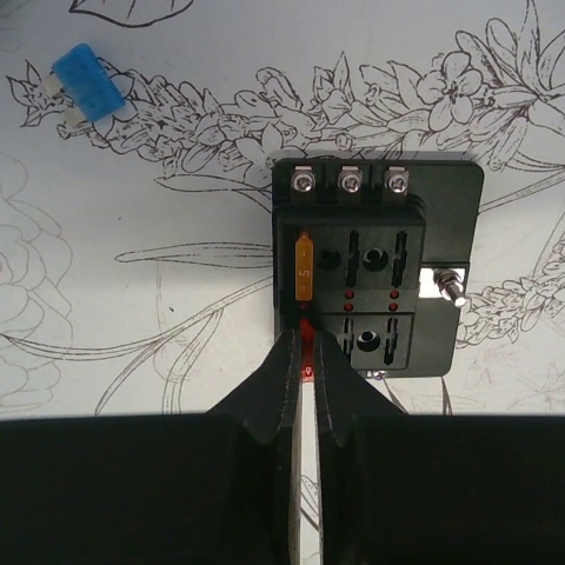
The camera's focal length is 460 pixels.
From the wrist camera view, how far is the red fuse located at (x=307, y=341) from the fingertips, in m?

about 0.021 meters

